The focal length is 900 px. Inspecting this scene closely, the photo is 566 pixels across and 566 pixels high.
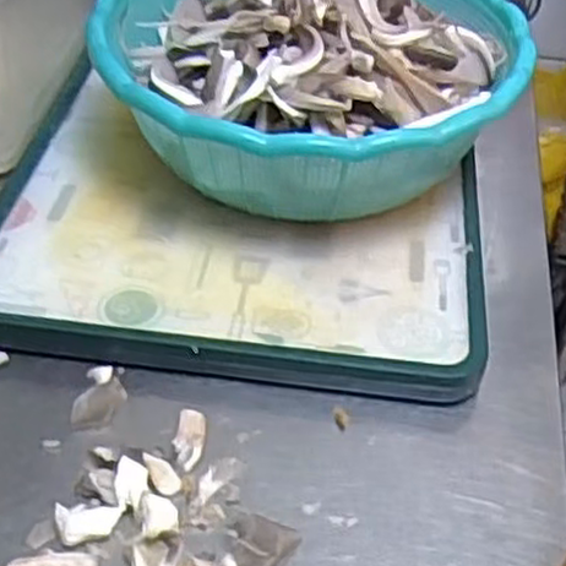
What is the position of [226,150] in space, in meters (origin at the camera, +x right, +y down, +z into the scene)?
(-0.036, -0.083, 0.562)

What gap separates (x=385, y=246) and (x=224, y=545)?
0.823ft

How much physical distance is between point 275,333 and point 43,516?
0.173 meters

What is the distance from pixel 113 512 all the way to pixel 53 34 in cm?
51.8

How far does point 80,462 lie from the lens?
1.652ft

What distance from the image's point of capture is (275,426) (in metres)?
0.538

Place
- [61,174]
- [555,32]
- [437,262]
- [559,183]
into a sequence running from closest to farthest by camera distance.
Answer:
1. [437,262]
2. [61,174]
3. [559,183]
4. [555,32]

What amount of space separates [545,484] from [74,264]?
0.331m

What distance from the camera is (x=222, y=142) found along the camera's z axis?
0.552 m

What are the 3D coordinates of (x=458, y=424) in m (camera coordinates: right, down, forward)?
(0.108, 0.087, 0.551)

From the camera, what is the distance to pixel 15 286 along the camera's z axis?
1.914 ft

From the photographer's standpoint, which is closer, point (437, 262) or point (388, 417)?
point (388, 417)

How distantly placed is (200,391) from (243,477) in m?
0.073

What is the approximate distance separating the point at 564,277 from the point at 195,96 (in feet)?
3.105

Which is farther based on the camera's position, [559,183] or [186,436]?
[559,183]

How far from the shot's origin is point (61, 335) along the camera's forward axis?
0.559 m

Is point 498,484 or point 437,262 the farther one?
point 437,262

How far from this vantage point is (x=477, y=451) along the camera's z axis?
53.2cm

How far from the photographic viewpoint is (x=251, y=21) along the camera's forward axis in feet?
2.093

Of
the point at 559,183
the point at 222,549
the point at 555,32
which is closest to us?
the point at 222,549

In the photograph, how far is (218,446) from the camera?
0.524 meters

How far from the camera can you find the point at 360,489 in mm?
508

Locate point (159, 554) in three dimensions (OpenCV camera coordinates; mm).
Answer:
(-63, 138, 460)
